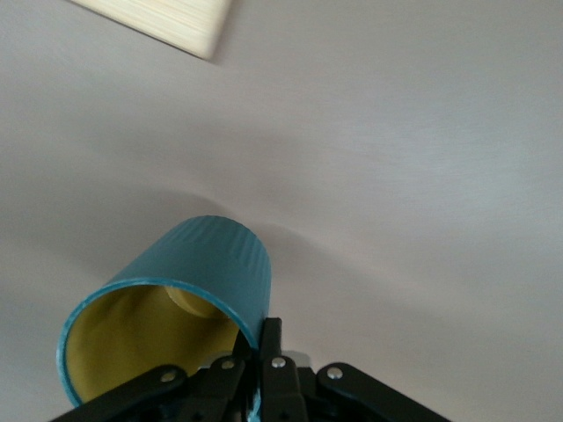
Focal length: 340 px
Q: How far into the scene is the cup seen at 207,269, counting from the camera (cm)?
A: approx. 14.0 cm
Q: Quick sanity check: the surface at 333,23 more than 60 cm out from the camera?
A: no
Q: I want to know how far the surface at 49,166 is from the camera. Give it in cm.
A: approx. 26.6 cm
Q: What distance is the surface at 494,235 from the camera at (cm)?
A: approx. 26.3 cm
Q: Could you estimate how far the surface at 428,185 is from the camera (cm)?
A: approx. 25.7 cm
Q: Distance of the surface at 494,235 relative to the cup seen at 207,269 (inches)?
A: approx. 9.1 in
